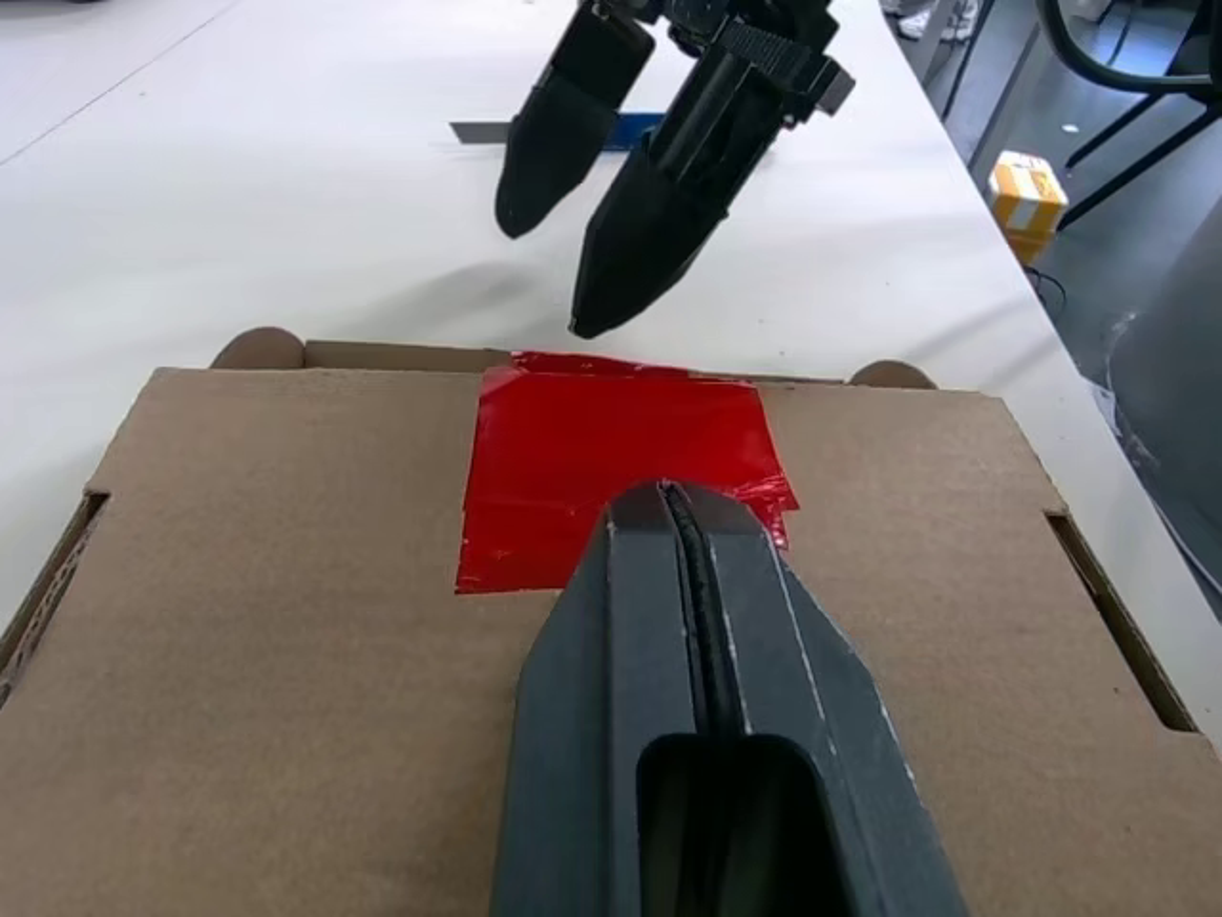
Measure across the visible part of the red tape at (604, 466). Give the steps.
Real span: about 4.9 cm
Edge pixels: (469, 475), (776, 456)
Span in the image = sqrt((776 - 469)^2 + (475 - 456)^2) = 308 px
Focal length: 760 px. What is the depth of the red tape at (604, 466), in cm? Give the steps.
Depth = focal length * real span / span in the image = 760 * 4.9 / 308 = 12.1 cm
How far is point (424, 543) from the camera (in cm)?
10.7
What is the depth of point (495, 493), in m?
0.113
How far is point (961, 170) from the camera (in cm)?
39.7
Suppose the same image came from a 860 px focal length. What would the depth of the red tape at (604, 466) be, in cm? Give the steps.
Depth = focal length * real span / span in the image = 860 * 4.9 / 308 = 13.7 cm
